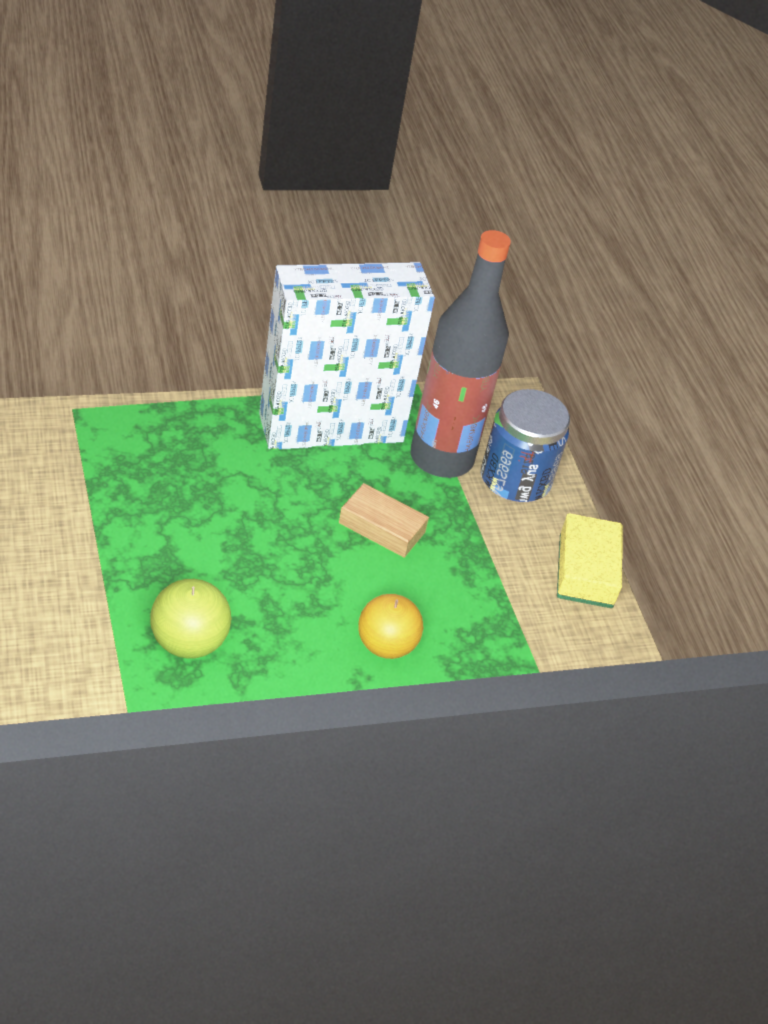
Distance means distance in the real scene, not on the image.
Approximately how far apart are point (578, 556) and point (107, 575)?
19.34 inches

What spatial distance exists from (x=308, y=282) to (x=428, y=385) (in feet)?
0.58

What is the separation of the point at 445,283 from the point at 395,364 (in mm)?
1527

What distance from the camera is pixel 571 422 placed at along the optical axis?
2778mm

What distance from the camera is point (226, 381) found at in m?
2.71

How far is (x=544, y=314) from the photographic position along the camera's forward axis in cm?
300.7

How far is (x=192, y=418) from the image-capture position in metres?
1.61

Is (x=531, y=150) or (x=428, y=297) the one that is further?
(x=531, y=150)

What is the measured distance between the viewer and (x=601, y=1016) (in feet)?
3.29

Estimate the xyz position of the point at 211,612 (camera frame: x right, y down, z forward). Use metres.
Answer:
(-0.163, 0.095, 1.339)

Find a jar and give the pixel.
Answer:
[525,445]

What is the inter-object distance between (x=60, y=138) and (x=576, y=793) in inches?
108.65

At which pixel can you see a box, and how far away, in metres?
(343,353), 1.515 metres

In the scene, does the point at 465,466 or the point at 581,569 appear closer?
the point at 581,569

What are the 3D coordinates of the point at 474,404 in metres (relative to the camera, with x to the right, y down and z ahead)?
(0.098, -0.116, 1.530)

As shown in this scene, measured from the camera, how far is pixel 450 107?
3.54 meters

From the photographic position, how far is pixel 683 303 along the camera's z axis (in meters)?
3.11

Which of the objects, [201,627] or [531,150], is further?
[531,150]

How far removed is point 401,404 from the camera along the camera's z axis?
1591 millimetres
